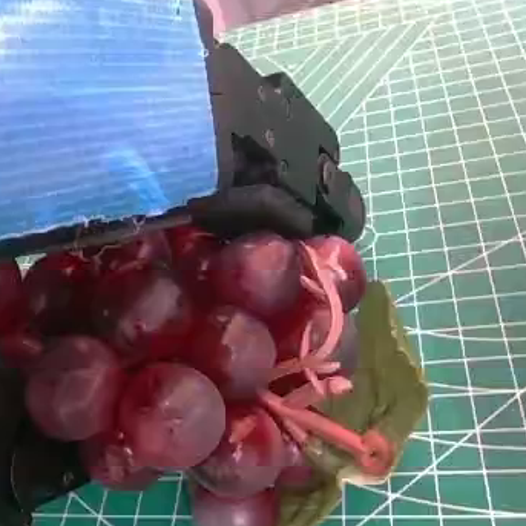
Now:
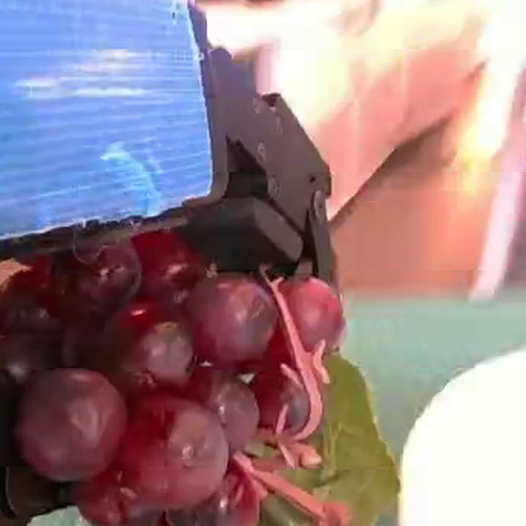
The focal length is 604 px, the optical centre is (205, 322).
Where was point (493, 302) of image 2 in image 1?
out of view
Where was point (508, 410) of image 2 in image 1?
out of view
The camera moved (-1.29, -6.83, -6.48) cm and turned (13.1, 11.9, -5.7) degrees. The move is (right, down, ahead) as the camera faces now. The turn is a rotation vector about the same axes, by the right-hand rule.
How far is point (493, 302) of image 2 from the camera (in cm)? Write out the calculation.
In image 1: out of view, so can't triangulate
Depth ≈ 37.8 cm
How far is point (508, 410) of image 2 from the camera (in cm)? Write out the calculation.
In image 1: out of view, so can't triangulate
Depth ≈ 24.8 cm
